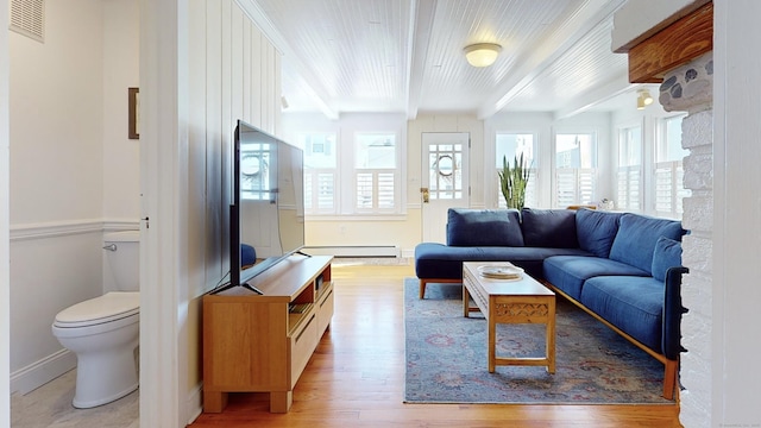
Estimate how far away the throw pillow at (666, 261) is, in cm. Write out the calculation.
Opposite edges: (664, 237), (664, 282)
Real size ≈ 29.3 cm
Size in pixels = 282 − 237 = 45 px
Focal length ≈ 390 px
Distance from the camera = focal length × real size / size in pixels = 390 × 29.3 / 45 = 253.9 cm
